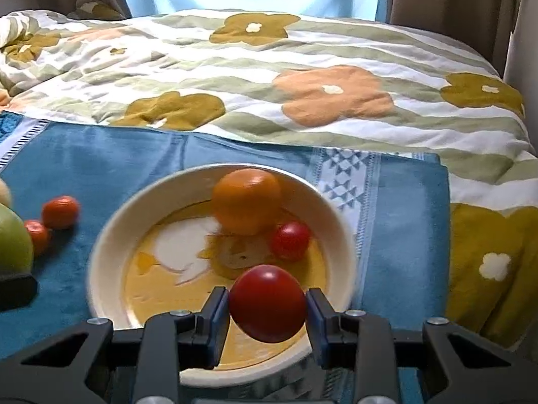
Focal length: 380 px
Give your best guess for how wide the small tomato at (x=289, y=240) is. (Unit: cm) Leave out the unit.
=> 3.0
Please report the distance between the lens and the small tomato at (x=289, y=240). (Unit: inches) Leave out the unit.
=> 11.3
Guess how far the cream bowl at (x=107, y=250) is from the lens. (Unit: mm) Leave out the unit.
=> 287
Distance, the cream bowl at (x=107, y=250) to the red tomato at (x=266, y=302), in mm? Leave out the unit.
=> 201
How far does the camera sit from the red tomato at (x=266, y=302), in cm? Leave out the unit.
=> 13.3
